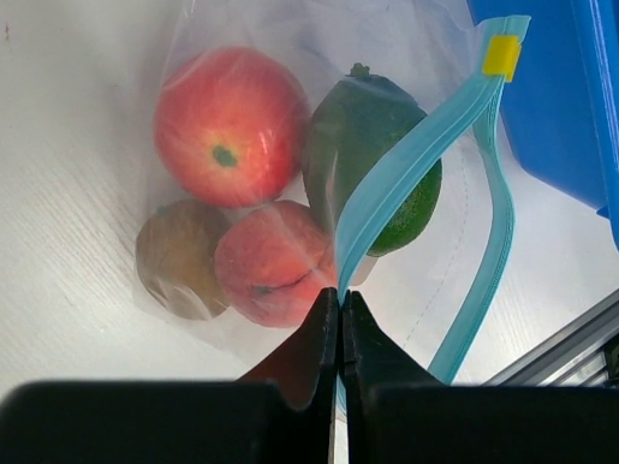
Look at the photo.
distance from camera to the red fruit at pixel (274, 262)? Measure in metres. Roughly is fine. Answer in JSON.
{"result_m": 0.22}

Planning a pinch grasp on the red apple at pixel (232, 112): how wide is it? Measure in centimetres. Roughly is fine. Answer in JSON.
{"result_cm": 7}

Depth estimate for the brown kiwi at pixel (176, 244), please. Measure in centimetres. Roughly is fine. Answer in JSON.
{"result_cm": 26}

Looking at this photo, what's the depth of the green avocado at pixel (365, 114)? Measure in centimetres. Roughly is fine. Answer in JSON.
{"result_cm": 20}

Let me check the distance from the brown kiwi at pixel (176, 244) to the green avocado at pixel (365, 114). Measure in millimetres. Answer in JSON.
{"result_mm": 132}

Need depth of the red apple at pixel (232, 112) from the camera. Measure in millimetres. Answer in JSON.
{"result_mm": 209}

